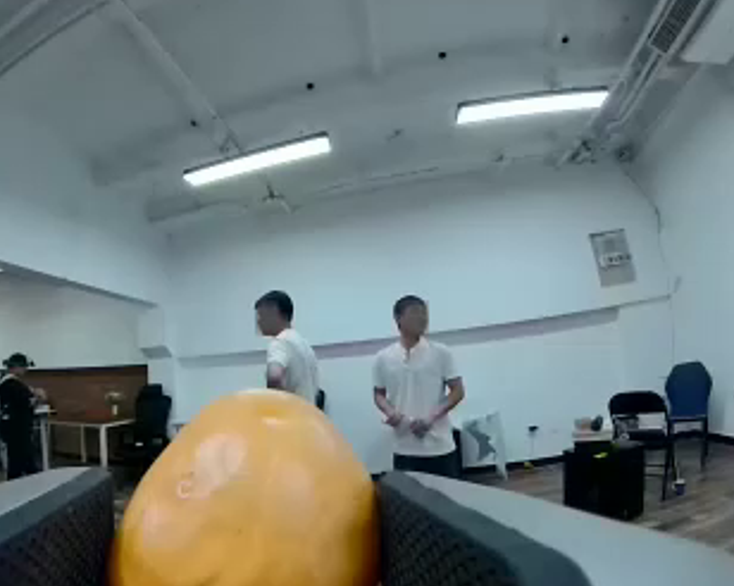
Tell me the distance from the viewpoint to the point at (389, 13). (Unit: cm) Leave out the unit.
239.8
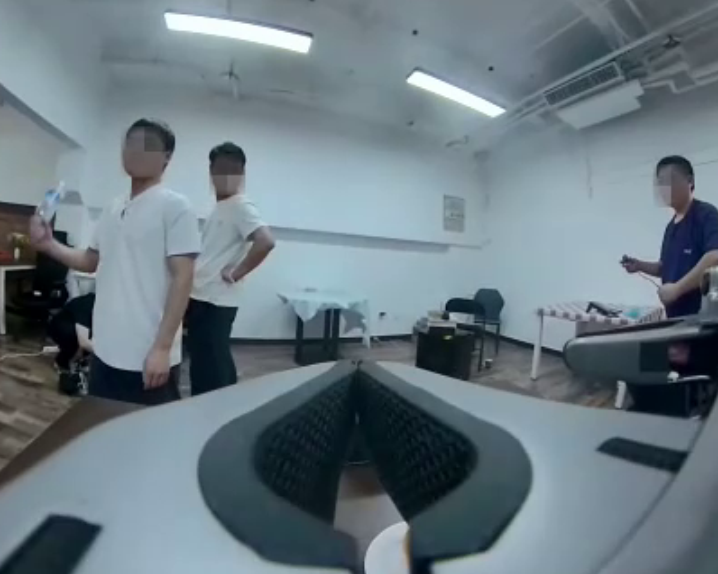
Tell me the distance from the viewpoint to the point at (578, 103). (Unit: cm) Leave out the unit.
214.8
